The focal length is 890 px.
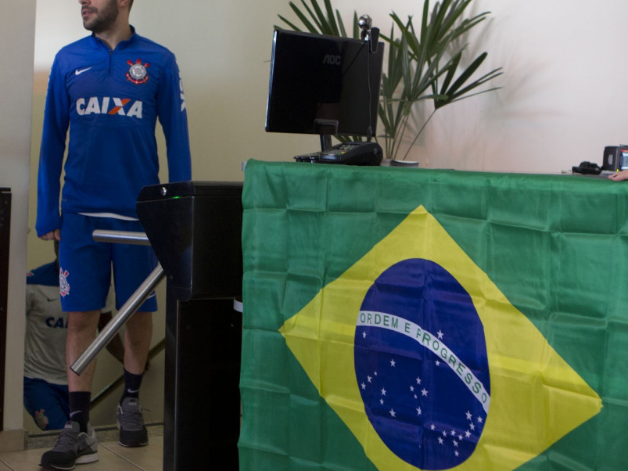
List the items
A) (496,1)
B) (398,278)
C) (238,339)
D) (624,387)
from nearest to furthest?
(624,387) < (398,278) < (238,339) < (496,1)

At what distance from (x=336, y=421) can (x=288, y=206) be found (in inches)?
17.1

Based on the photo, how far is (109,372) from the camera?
4848 millimetres

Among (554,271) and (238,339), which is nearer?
(554,271)

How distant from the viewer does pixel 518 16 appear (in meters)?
3.72

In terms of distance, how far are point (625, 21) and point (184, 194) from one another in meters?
2.20

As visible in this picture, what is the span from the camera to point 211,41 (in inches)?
177

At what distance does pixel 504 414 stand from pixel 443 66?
8.88ft

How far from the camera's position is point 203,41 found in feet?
14.8

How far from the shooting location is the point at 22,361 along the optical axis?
3172 mm

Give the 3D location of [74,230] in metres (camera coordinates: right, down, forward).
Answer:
(-0.84, -0.02, 3.10)

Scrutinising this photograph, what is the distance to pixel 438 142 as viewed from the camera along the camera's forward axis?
4.00m

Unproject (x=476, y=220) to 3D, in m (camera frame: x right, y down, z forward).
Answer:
(0.26, -0.02, 1.43)

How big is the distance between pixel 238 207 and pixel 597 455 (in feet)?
3.44

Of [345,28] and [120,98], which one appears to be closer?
[120,98]

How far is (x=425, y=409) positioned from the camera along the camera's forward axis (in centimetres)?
150

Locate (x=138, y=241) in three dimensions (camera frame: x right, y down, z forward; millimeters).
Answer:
(-451, 15, 2261)

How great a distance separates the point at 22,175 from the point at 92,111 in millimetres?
361

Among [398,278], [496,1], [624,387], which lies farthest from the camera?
[496,1]

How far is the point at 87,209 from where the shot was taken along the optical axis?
122 inches

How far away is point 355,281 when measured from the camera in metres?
1.64

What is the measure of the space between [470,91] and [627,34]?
71cm

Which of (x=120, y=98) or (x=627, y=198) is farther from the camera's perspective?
(x=120, y=98)
